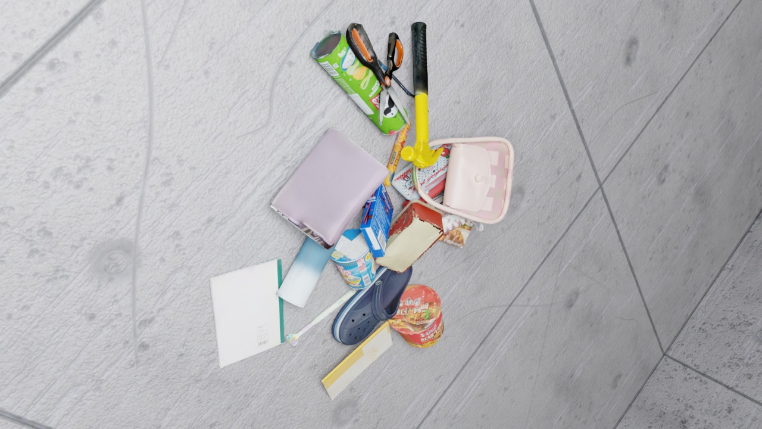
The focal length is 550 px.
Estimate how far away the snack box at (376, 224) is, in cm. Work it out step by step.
Opposite edges: (384, 184), (370, 251)
True size across the view ≈ 14.5 cm
Size in the image = √((384 − 370)² + (251 − 184)²) = 68 px
Depth = focal length × true size / size in the image = 550 × 14.5 / 68 = 117.3 cm
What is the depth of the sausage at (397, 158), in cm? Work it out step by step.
Opposite edges: (405, 124), (385, 186)
True size across the view ≈ 14.2 cm
Size in the image = √((405 − 385)² + (186 − 124)²) = 65 px
Depth = focal length × true size / size in the image = 550 × 14.2 / 65 = 120.2 cm
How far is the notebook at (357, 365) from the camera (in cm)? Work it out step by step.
Opposite edges: (325, 390), (390, 330)
True size across the view ≈ 21.3 cm
Size in the image = √((390 − 325)² + (390 − 330)²) = 88 px
Depth = focal length × true size / size in the image = 550 × 21.3 / 88 = 133.1 cm
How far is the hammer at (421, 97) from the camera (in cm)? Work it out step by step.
Opposite edges: (425, 25), (414, 165)
True size across the view ≈ 28.3 cm
Size in the image = √((425 − 414)² + (165 − 25)²) = 140 px
Depth = focal length × true size / size in the image = 550 × 28.3 / 140 = 111.2 cm
